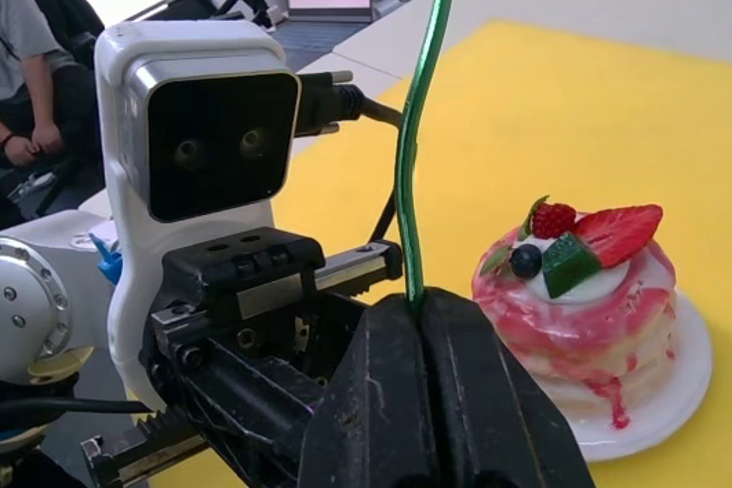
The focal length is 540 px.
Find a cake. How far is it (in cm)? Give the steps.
Location: (576, 288)
Edges: (529, 213), (668, 377)
Span in the image = √((668 − 529)² + (377 − 213)²) = 215 px
Real span ≈ 9.4 cm
Depth = focal length × real span ÷ span in the image = 540 × 9.4 ÷ 215 = 23.6 cm
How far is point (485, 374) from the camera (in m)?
0.069
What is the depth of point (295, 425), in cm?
9.6
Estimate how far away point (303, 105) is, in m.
0.157
